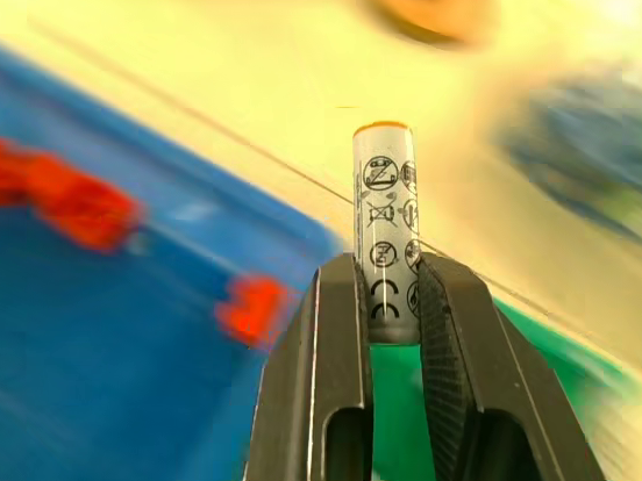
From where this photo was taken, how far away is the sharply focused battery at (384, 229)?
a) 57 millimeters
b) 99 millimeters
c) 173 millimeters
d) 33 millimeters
b) 99 millimeters
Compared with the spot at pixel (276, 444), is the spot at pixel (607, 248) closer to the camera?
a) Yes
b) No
b) No
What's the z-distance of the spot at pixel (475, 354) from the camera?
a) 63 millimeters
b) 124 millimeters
a) 63 millimeters
